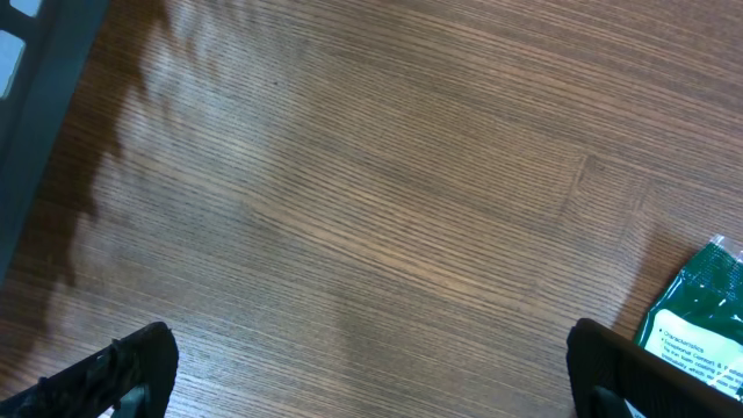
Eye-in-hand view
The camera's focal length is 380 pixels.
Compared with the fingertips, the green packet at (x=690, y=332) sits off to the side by 0.176 m to the right.
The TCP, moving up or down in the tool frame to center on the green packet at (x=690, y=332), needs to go 0.079 m down.
